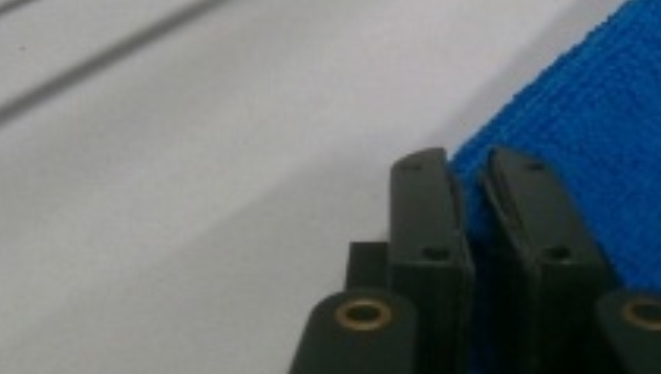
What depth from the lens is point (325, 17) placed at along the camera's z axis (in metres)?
0.131

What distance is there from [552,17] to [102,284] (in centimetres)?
9.8

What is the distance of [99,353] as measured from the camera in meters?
0.103

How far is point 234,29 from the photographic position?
128 millimetres

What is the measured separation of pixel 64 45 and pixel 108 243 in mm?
39

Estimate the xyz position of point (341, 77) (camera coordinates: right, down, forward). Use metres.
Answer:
(0.002, -0.020, 0.126)

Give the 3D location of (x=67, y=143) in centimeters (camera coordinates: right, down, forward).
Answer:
(-4.3, -0.7, 11.7)

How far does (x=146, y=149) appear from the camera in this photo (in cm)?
11.7

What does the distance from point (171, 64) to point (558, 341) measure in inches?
3.34

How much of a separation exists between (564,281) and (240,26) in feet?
0.276

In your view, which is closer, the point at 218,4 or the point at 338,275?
the point at 338,275

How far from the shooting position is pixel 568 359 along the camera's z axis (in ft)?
0.227

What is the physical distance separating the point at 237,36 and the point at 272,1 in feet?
0.034

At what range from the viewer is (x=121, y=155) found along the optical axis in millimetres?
117

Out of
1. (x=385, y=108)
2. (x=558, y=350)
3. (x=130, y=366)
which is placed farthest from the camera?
(x=385, y=108)

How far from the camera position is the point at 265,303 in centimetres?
10.8

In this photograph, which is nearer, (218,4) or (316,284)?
(316,284)

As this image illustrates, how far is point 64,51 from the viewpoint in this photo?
0.124 meters

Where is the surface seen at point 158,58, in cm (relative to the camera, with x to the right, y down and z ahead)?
(-3.0, -2.3, 12.5)

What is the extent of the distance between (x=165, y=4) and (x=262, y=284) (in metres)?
0.057

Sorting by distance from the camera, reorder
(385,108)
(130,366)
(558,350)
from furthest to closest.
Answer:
(385,108)
(130,366)
(558,350)

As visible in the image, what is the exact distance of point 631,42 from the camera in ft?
0.375
